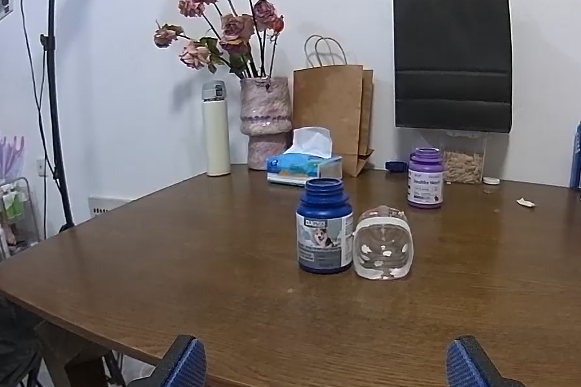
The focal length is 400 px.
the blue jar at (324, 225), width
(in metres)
About 0.063 metres across.
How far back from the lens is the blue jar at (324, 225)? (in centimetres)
The depth is 42.2 centimetres.
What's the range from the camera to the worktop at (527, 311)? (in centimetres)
The camera is 34.9 centimetres from the worktop at (527, 311).
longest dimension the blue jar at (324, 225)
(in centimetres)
It's 10.6 centimetres long.
